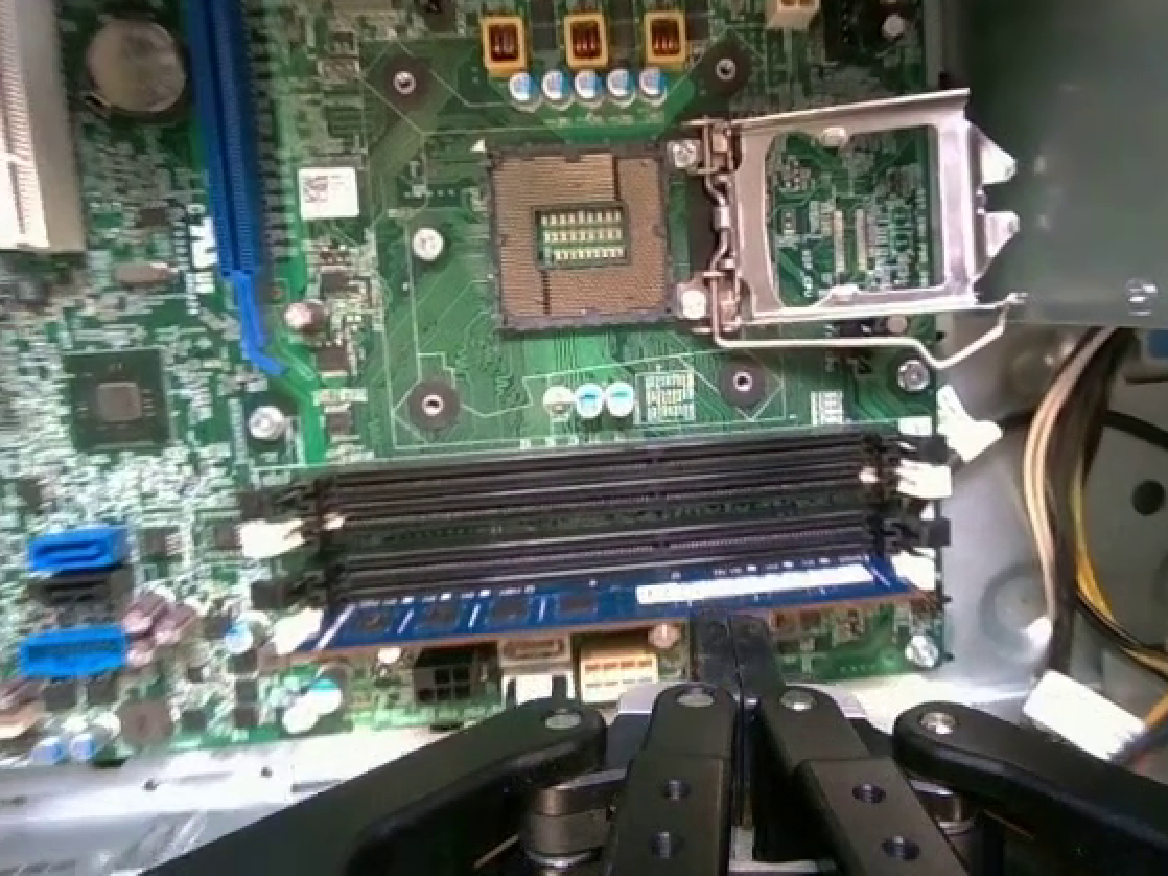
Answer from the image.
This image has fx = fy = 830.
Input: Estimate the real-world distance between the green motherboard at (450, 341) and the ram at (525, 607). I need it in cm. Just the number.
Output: 6.5
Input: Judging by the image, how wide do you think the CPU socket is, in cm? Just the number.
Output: 4.0
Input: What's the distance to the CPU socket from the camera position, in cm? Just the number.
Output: 19.7
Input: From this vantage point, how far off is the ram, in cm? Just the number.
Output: 18.9
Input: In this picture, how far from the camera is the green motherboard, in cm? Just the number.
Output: 19.8
